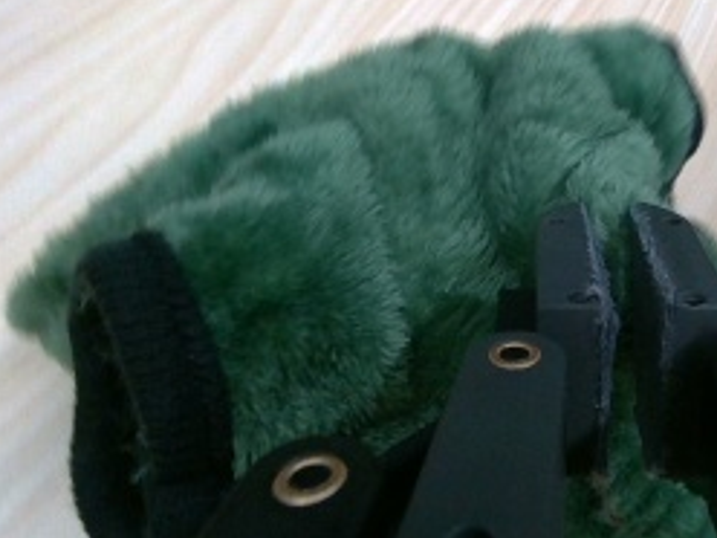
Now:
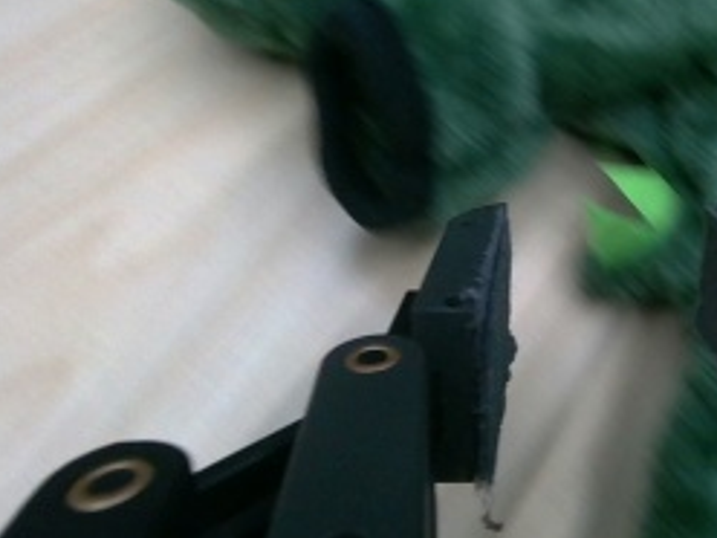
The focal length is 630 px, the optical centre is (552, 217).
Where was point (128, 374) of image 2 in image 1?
out of view
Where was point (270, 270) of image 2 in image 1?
out of view
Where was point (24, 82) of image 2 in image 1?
out of view
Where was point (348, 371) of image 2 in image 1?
on the gripper
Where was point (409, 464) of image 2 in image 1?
on the gripper
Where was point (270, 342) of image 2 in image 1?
out of view
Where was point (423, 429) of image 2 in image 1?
on the gripper
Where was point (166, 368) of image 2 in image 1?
out of view
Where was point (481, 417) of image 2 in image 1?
on the gripper
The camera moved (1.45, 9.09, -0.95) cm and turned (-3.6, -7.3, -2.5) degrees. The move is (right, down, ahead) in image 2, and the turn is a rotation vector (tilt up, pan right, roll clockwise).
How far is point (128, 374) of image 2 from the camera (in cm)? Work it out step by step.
Match in image 1: out of view, so can't triangulate
Estimated depth: about 13.9 cm
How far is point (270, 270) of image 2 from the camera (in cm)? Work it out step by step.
Match in image 1: out of view, so can't triangulate
Estimated depth: about 15.5 cm
